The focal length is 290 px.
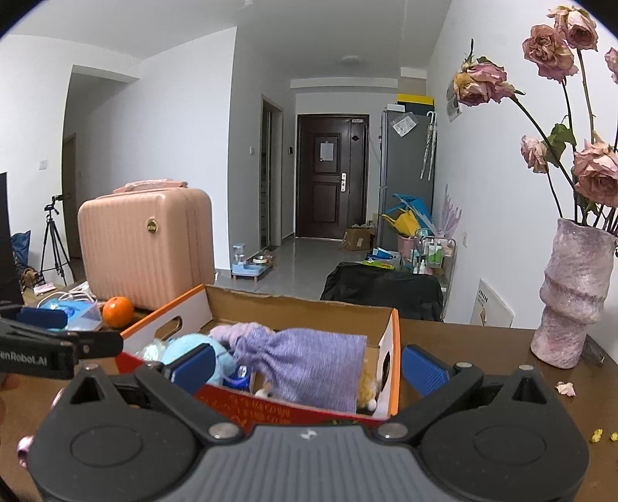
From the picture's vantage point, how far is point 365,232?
4.119m

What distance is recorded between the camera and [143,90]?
2.410 m

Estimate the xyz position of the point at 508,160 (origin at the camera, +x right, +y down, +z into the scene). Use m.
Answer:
(0.853, -0.508, 0.938)

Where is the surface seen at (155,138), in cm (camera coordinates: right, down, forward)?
(-171.1, -155.6, 257.7)

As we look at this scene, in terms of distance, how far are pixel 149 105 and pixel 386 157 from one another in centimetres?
270.6

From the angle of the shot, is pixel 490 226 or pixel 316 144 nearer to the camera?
pixel 490 226

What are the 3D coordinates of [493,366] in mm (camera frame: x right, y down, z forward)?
(288, 137, 368)

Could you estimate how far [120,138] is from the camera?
8.731ft

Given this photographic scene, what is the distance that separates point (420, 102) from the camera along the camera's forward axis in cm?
242.3

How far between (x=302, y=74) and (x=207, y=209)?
4.253 metres

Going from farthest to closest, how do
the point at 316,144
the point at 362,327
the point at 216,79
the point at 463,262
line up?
1. the point at 316,144
2. the point at 216,79
3. the point at 463,262
4. the point at 362,327

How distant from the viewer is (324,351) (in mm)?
262

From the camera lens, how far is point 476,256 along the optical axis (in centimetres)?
136.1

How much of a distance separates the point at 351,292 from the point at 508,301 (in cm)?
67.0

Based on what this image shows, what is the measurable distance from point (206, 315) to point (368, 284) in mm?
826

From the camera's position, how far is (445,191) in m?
2.110

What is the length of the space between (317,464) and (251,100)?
3427 millimetres

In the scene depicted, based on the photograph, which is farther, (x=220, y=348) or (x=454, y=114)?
(x=454, y=114)

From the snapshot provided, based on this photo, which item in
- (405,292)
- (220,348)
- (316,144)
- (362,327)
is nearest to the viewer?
(220,348)

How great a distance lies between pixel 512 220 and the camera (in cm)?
94.0

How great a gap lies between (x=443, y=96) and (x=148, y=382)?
2773 millimetres

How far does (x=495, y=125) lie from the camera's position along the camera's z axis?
3.366 ft
